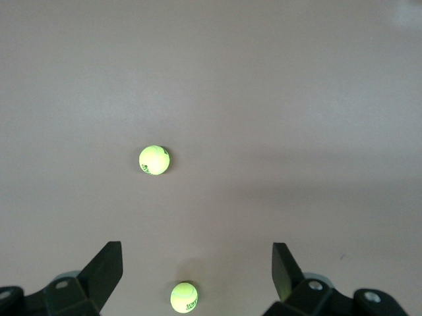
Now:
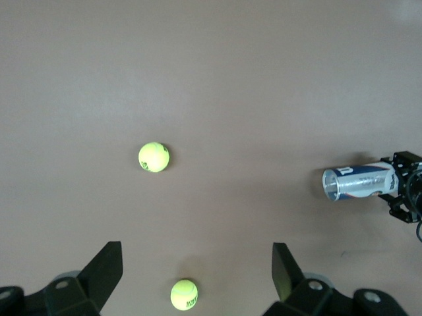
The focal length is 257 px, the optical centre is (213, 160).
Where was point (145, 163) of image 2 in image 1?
[145, 166]
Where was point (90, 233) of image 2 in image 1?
[91, 235]
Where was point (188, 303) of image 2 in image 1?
[188, 305]
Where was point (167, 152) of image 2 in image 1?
[167, 155]
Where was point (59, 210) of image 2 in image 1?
[59, 212]
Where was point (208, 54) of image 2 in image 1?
[208, 58]
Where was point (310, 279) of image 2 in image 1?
on the gripper
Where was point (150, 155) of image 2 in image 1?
[150, 157]
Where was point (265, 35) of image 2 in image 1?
[265, 38]
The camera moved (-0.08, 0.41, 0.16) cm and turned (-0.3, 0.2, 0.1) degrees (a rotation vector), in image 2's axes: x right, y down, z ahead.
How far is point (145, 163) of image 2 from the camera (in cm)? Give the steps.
Same point in image 1: (145, 166)
Lens distortion: small
Without the rotation = (145, 166) rotated by (0.3, -0.2, -0.1) degrees = (144, 165)
Shift in y = 165 - 163 = 2 px, too small to triangulate
Estimated depth ≈ 56.3 cm
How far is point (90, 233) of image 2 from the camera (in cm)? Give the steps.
Same point in image 1: (91, 235)
Lens distortion: small
Without the rotation = (91, 235) rotated by (0.3, -0.2, -0.1) degrees = (90, 234)
Shift in y = 234 - 233 = 1 px, too small to triangulate
Estimated depth ≈ 64.2 cm
